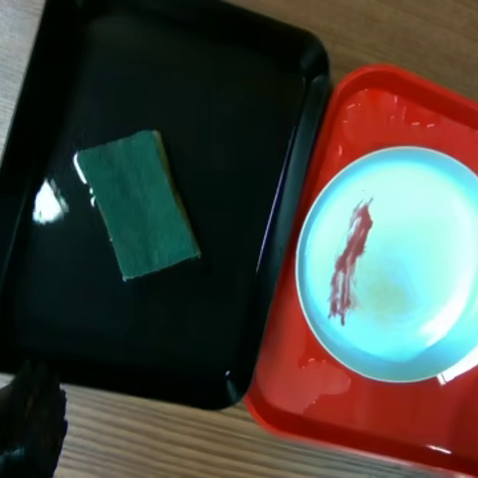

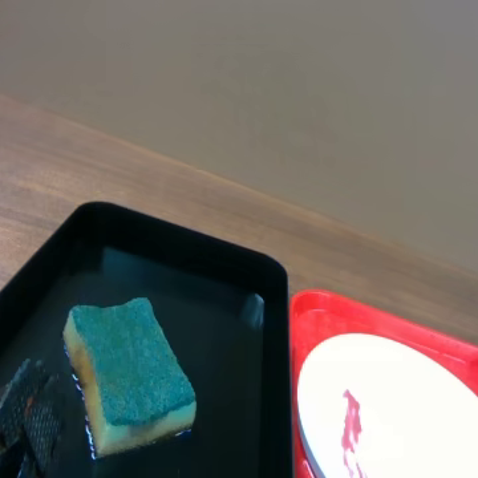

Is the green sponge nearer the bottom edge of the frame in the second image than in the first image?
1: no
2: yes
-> 2
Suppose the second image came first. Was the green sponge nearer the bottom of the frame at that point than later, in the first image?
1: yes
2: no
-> 1
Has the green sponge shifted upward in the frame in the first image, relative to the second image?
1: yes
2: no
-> 1
